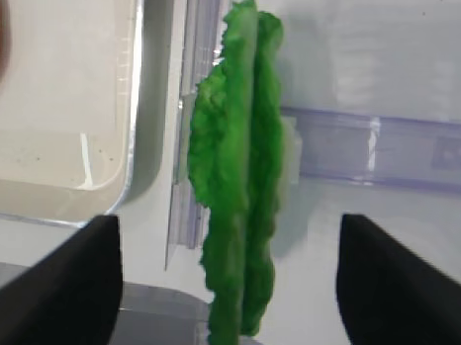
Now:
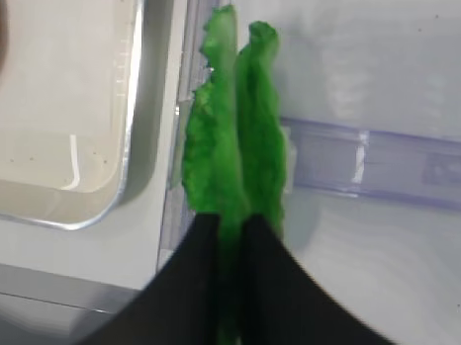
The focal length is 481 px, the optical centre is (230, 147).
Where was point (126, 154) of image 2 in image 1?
[131, 151]
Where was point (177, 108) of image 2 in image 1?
[180, 102]
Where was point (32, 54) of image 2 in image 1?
[35, 55]
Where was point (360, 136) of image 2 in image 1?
[371, 124]
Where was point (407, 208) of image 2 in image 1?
[417, 195]
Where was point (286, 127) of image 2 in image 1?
[290, 116]
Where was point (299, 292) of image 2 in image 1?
on the gripper
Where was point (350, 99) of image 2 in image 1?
[356, 87]
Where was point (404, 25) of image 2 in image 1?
[408, 9]
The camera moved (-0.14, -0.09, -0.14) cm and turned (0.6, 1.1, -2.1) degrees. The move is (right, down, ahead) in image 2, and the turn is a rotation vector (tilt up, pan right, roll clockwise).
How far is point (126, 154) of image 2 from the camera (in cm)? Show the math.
Match in image 1: (131, 151)
Lens distortion: small
Corrected for the turn = (131, 151) rotated by (-0.6, -1.1, 2.1) degrees = (121, 152)
Parallax in x = 121 - 126 = -5 px, too small to triangulate
Estimated depth ≈ 22.0 cm
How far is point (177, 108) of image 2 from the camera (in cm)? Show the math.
Match in image 1: (180, 102)
Lens distortion: small
Corrected for the turn = (180, 102) rotated by (-0.6, -1.1, 2.1) degrees = (172, 105)
Parallax in x = 172 - 177 = -5 px, too small to triangulate
Estimated depth ≈ 23.8 cm
